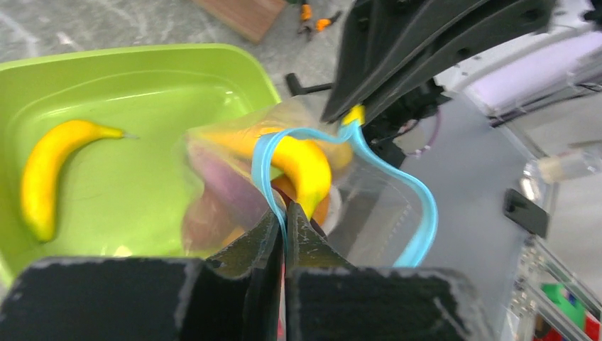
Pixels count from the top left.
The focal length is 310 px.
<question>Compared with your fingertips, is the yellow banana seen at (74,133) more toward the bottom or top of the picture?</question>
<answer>The yellow banana seen at (74,133) is nearer the top of the picture than the fingertips.</answer>
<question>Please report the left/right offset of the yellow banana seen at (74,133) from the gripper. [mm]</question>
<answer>279 mm to the left or so.</answer>
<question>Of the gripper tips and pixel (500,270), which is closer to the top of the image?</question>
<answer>The gripper tips are closer to the top edge than pixel (500,270).</answer>
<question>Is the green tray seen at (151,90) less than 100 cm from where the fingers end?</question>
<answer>Yes</answer>
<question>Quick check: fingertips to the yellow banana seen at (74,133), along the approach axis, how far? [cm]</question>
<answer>I'd say 19.4 cm.</answer>
